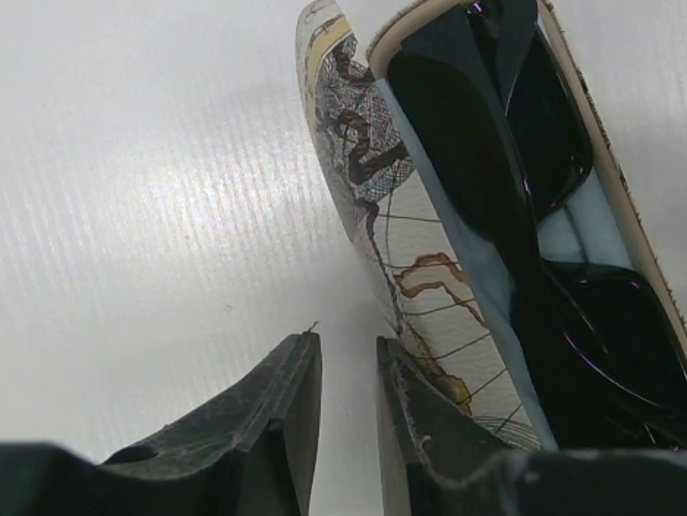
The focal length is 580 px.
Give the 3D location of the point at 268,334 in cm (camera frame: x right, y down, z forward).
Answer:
(-2.5, 2.6, 19.5)

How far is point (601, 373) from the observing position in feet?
0.501

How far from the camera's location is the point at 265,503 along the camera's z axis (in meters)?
0.082

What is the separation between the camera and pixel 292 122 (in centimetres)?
18.7

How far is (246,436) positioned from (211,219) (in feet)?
0.399

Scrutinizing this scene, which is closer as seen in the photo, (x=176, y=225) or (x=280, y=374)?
(x=280, y=374)

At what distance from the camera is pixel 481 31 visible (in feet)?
0.507

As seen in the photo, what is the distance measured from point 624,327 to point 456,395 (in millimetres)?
64

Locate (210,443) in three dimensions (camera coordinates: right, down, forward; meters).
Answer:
(-0.018, 0.025, 0.077)

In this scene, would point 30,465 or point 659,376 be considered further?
point 659,376

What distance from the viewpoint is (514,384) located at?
12.0cm

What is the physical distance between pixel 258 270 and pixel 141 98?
0.221 ft

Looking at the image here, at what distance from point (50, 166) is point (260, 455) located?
156mm

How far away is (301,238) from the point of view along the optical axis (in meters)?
0.191

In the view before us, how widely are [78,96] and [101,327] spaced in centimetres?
7.8

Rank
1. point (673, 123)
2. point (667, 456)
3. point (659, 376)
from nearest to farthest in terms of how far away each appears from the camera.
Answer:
1. point (667, 456)
2. point (659, 376)
3. point (673, 123)

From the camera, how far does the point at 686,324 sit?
0.598ft

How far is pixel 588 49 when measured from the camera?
6.96 inches

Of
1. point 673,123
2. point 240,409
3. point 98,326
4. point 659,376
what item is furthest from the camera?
point 98,326

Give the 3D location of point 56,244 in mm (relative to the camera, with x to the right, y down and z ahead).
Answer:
(-97, -5, 197)

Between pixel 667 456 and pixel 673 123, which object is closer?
pixel 667 456

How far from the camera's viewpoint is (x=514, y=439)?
0.119 meters

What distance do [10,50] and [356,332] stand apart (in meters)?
0.147
